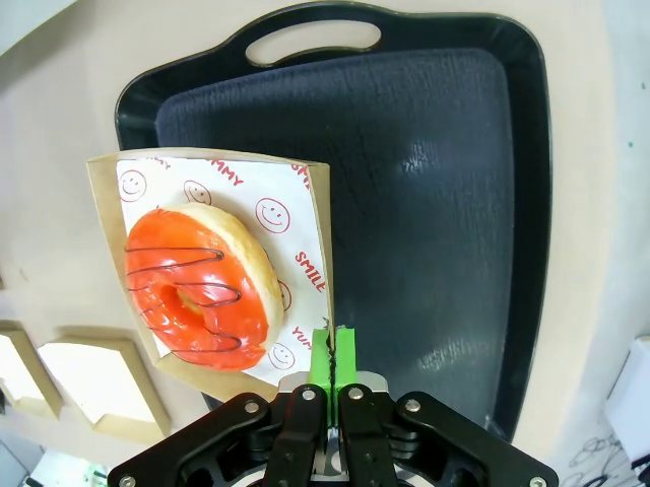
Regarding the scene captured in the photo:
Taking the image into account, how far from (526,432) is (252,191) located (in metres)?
0.386

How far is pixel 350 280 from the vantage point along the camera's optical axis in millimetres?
271

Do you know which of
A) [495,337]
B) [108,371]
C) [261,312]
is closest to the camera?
[261,312]

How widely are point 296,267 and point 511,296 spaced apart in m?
0.194

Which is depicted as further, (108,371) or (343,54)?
(108,371)

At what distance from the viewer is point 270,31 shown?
0.189 metres

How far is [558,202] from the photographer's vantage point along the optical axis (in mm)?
237

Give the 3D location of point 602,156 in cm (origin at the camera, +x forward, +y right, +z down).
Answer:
(21.9, 20.6, -7.2)

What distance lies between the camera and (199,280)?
0.144 metres

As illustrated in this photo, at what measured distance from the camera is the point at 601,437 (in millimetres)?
1501

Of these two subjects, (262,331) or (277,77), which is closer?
(262,331)

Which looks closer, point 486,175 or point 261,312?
point 261,312

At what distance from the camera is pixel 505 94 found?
21.1cm

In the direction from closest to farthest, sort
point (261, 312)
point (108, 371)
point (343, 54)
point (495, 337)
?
point (261, 312)
point (343, 54)
point (495, 337)
point (108, 371)

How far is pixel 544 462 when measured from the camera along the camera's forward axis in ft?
1.178

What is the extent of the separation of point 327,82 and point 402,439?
0.679 ft

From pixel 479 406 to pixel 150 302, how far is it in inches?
11.89

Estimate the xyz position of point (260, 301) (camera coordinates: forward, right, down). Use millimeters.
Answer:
(145, -28, 20)

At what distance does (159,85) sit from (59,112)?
118 millimetres

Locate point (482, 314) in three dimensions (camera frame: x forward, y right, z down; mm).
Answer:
(273, 121, 49)

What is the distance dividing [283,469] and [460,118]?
0.223 m

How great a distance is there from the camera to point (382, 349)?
293mm

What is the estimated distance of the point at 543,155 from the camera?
20.1 cm
